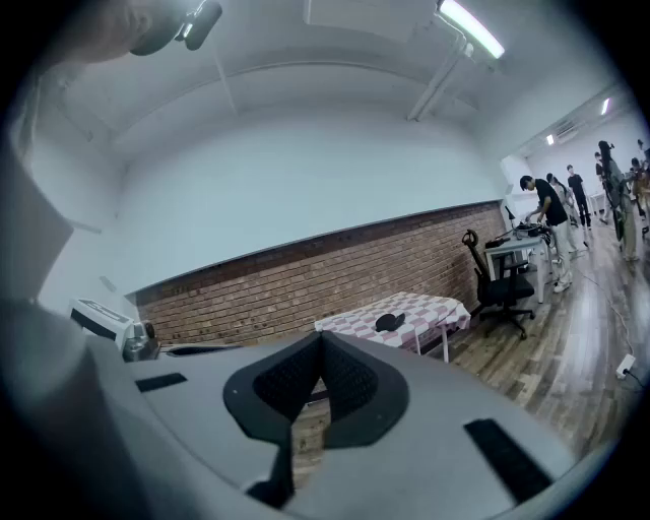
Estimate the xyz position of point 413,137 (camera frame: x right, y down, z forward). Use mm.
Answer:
(1088, -1491, 1462)

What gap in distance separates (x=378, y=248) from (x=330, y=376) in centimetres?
136.5

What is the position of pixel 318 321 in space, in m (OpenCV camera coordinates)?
(-0.062, 0.525, 1.211)

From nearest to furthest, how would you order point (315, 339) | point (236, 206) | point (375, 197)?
point (315, 339), point (236, 206), point (375, 197)

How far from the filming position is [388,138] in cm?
139.6

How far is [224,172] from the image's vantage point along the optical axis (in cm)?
111.2

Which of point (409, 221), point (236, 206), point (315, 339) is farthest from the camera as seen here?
point (409, 221)

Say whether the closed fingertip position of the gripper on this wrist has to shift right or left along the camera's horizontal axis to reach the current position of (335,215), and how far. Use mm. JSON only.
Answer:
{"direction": "right", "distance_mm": 85}

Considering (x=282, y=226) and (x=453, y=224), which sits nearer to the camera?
(x=282, y=226)

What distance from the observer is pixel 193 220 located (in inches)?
41.20

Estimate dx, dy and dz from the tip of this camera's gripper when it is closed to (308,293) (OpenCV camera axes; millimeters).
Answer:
(-139, 237, 1133)

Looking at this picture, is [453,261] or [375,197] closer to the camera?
[375,197]

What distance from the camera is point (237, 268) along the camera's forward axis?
1.191m

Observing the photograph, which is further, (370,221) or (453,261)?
(453,261)

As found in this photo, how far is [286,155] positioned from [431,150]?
68.63 inches

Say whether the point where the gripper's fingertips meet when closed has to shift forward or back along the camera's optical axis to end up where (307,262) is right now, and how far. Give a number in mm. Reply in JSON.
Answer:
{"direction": "forward", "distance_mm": 1163}

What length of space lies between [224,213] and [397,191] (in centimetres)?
153.6

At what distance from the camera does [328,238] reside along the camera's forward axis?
1.316 meters

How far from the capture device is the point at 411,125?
4.915ft

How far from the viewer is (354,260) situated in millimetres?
1320

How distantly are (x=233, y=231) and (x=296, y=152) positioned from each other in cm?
88.0

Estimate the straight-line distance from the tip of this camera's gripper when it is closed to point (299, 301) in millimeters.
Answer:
1175

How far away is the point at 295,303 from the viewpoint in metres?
1.216

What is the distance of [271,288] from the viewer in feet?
3.963

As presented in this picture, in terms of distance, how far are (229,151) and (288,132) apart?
1.973 ft

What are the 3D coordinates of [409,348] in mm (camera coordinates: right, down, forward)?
(799, 870, 1236)

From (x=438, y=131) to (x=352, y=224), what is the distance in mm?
2170
